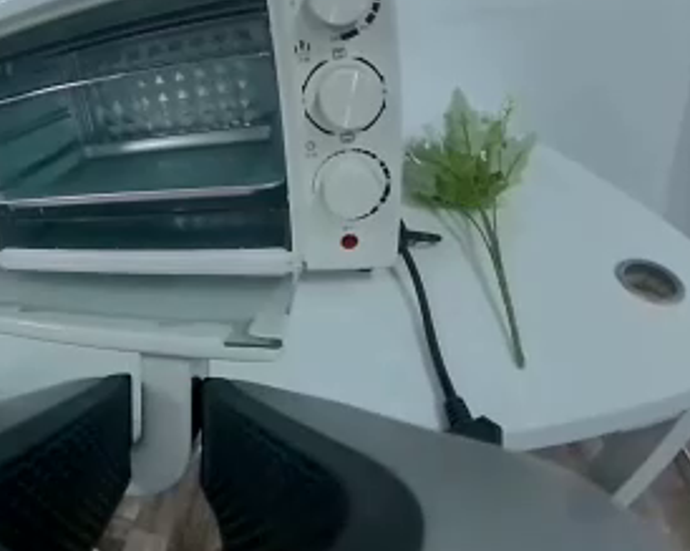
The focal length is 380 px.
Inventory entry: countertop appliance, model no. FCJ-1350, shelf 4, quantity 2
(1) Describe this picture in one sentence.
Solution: A gripper is in front of a white toaster oven on a white table, with a leafy green sprig and a black power cord lying beside it.
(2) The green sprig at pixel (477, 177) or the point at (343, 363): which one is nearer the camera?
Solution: point at (343, 363)
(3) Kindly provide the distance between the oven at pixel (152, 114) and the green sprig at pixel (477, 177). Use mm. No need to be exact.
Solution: 405
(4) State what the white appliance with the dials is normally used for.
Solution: Baking, toasting or heating food
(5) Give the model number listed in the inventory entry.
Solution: FCJ-1350
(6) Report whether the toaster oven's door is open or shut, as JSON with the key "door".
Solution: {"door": "open"}
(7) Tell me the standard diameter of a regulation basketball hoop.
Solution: 18 inches (about 46 cm)
